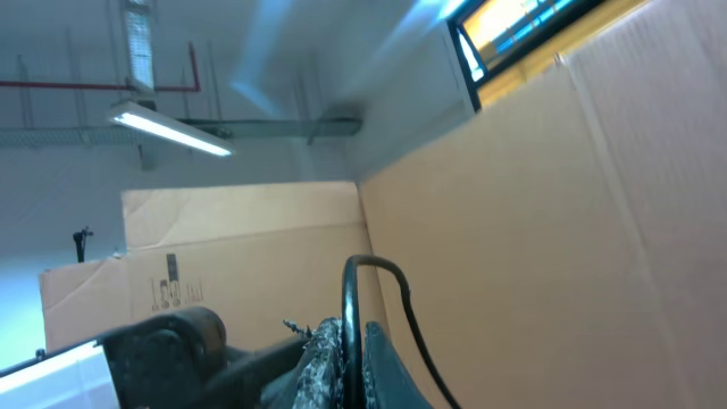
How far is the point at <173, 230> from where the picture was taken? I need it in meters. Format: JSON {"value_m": 0.96}
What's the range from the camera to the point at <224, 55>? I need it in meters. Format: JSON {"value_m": 3.86}
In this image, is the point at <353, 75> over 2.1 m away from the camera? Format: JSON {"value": true}
